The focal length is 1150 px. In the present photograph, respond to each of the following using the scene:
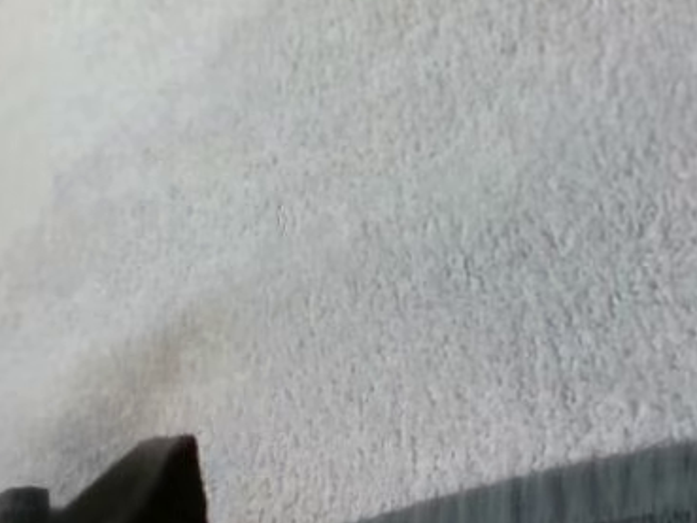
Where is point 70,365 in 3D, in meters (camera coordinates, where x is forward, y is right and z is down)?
(0.508, -0.119, 0.045)

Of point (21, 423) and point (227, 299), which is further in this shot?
point (21, 423)

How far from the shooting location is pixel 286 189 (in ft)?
1.244

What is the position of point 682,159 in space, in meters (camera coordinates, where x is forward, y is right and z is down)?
(0.239, 0.071, -0.022)

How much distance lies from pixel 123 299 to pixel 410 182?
0.191 metres

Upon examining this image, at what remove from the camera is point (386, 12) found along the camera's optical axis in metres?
0.346

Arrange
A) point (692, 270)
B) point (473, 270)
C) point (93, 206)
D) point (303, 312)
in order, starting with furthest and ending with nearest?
point (93, 206) → point (303, 312) → point (473, 270) → point (692, 270)

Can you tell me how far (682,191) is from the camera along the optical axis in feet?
0.781

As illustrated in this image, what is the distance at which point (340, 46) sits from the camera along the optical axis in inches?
14.31

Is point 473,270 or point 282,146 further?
point 282,146

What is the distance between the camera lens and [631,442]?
240mm

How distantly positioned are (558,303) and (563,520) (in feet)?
0.161

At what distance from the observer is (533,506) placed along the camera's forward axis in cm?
25.9

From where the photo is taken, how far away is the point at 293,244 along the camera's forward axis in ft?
1.210

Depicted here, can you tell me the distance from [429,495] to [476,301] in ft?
0.167

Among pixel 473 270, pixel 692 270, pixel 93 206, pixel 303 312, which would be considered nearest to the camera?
pixel 692 270

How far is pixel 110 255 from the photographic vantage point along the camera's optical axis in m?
0.491

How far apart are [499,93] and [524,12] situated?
0.021 m

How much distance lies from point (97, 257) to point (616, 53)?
11.78 inches

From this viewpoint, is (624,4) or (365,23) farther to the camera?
(365,23)

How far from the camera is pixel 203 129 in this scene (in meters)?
0.437

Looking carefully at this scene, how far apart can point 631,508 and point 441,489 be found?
0.066m

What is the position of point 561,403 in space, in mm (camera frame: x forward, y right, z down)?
(258, 48, 32)
